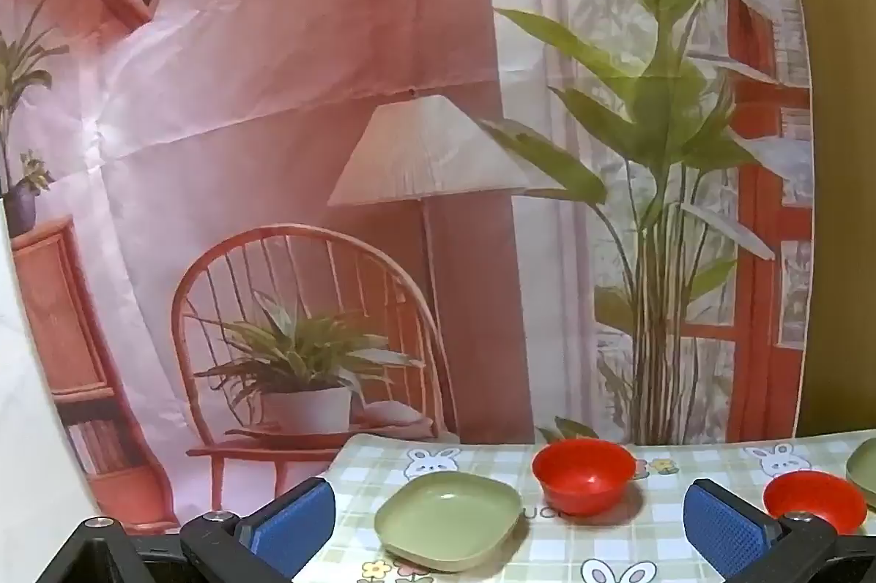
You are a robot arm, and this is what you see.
Input: Does a rightward nudge carry the red bowl located at x=584, y=475 toward the centre or away from the centre of the image?
Output: away from the centre
Input: Would a gripper entering from the left border of the photo reach the red bowl located at x=584, y=475 sooner than one entering from the right border?
Output: no
